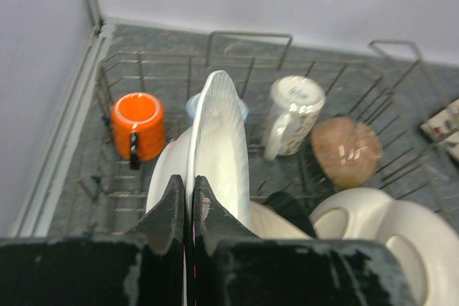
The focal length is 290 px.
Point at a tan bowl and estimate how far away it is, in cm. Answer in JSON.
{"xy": [346, 145], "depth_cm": 45.4}
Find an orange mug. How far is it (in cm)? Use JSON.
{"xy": [136, 115], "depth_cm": 46.3}
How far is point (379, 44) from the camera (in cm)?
74.5
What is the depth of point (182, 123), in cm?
60.3
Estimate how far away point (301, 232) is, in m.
0.296
